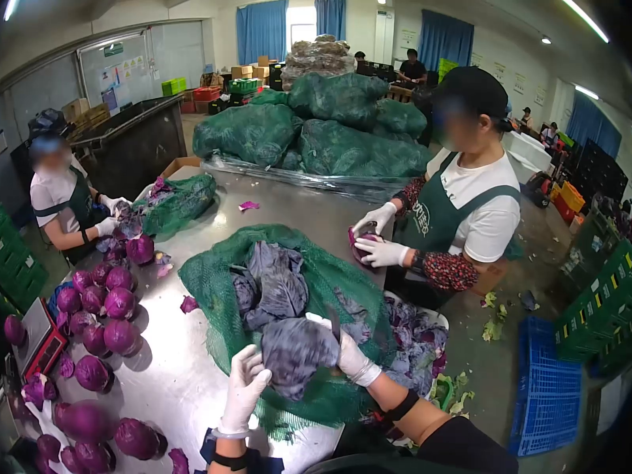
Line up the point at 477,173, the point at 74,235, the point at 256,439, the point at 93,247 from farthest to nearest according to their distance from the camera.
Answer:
1. the point at 93,247
2. the point at 74,235
3. the point at 477,173
4. the point at 256,439

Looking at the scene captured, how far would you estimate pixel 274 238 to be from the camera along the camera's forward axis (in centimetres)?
81.8

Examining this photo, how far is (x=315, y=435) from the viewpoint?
44.8cm

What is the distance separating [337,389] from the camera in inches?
20.80

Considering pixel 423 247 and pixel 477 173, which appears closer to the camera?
pixel 477 173

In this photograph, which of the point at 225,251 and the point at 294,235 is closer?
the point at 225,251

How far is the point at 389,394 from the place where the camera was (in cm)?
35.2

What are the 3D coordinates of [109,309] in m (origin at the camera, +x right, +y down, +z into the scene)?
(-0.629, 0.231, 0.520)

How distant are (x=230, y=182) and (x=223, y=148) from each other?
0.641 feet

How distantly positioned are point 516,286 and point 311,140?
2.248 m

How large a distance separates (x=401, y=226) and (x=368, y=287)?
39.3 centimetres

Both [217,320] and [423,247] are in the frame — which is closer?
[217,320]

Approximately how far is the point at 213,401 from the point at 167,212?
2.601 feet

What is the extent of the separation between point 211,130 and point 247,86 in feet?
14.581

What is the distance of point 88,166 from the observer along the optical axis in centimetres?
137.0

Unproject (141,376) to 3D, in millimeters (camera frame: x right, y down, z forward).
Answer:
(-493, 414, 480)

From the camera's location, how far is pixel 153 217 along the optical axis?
2.824ft

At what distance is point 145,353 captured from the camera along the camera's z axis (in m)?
0.533

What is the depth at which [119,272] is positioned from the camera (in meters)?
0.622

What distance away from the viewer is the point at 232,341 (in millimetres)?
523

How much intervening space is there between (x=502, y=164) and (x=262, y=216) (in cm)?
97.0

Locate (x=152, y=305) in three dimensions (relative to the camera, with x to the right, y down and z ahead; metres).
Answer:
(-0.545, 0.237, 0.659)

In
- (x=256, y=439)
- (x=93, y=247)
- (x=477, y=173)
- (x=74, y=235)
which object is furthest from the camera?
(x=93, y=247)
